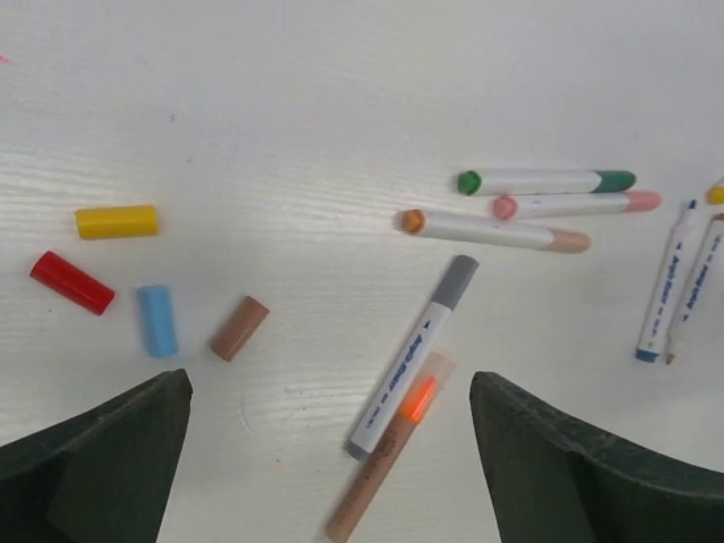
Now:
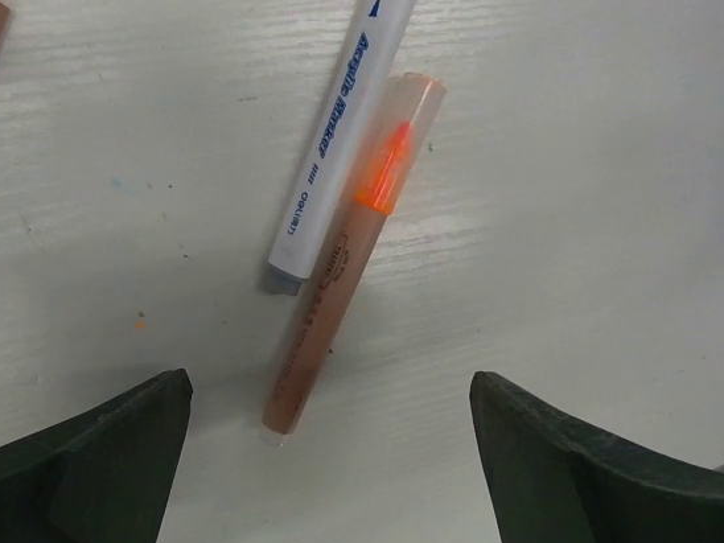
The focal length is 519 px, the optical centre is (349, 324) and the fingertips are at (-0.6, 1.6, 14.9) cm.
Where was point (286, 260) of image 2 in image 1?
[362, 441]
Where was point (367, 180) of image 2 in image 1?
[410, 404]
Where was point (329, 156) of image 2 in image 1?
[395, 390]
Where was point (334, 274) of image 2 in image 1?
[385, 452]
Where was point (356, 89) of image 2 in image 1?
[413, 360]
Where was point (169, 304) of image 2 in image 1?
[294, 457]
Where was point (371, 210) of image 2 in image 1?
[409, 420]
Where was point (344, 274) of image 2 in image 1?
[391, 453]
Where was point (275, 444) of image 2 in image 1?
out of view
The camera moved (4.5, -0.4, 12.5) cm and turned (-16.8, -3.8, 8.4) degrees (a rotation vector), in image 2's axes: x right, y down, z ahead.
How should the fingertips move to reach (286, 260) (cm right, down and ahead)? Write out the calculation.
In image 1: (362, 441)
Lens distortion: small
Without the rotation = (362, 441) rotated by (16.8, 3.8, -8.4) degrees = (402, 282)
Disparity in x = 402 - 286 = 116 px
Pixels from centre = 402 - 349 = 53 px
Depth = (focal length × move right - pixels from centre × move ahead) / disparity = (519 × 4.5 - 53 × 12.5) / 116 = (2335.5 - 662.5) / 116 = 1673 / 116 = 14.4 cm
Right of the camera = (x - centre x) × depth / focal length = (286 - 349) × 14.4 / 519 = -1.7 cm
Down from the camera = (y - centre y) × depth / focal length = (260 - 324) × 14.4 / 519 = -1.8 cm
Offset = (right, down, depth) - fingertips = (-1.7, -1.8, 14.4) - (-0.6, 1.6, 14.9) = (-1.1, -3.4, -0.5) cm
Between the fingers? no
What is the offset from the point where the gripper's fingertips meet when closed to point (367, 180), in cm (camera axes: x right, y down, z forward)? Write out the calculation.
In image 1: (410, 404)
Lens distortion: small
Without the rotation = (410, 404) rotated by (16.8, 3.8, -8.4) degrees = (445, 239)
Disparity in x = 445 - 367 = 78 px
Pixels from centre = 445 - 349 = 96 px
Depth = (focal length × move right - pixels from centre × move ahead) / disparity = (519 × 4.5 - 96 × 12.5) / 78 = (2335.5 - 1200) / 78 = 1135.5 / 78 = 14.6 cm
Right of the camera = (x - centre x) × depth / focal length = (367 - 349) × 14.6 / 519 = 0.5 cm
Down from the camera = (y - centre y) × depth / focal length = (180 - 324) × 14.6 / 519 = -4.1 cm
Offset = (right, down, depth) - fingertips = (0.5, -4.1, 14.6) - (-0.6, 1.6, 14.9) = (1.1, -5.7, -0.3) cm
Between the fingers? no
